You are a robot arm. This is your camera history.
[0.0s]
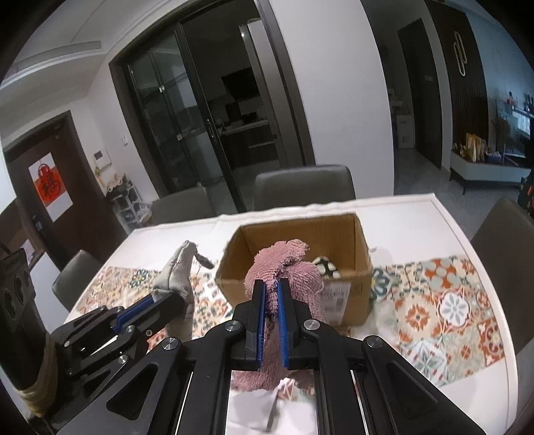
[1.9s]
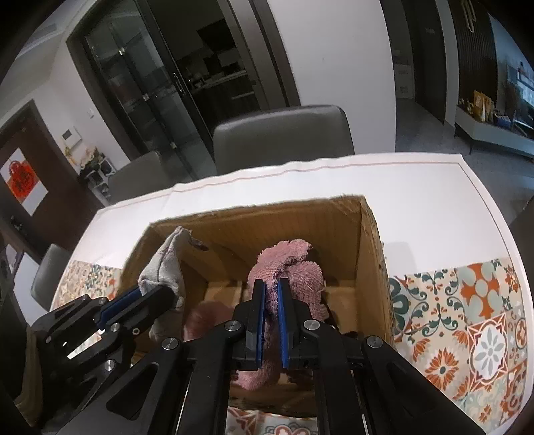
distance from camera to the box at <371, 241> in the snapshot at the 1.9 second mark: 0.134 meters
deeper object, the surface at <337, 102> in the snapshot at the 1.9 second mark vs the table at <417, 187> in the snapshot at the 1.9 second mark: the surface at <337, 102> in the snapshot at the 1.9 second mark
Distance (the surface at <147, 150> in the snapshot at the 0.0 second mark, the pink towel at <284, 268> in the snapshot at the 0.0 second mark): 2.133 meters
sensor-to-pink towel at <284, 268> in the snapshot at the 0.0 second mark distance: 0.134 meters
